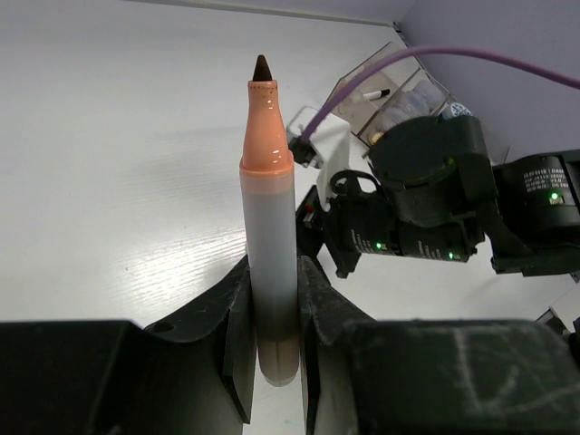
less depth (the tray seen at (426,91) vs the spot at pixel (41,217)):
The spot at pixel (41,217).
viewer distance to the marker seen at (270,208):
9.2 centimetres.
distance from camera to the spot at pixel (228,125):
49.7 centimetres.
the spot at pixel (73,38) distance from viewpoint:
45.7 centimetres.
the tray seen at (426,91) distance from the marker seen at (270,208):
68.3 centimetres.
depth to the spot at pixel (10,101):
38.3 centimetres.
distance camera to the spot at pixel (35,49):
42.6 centimetres.
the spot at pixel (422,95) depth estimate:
65.6 centimetres.
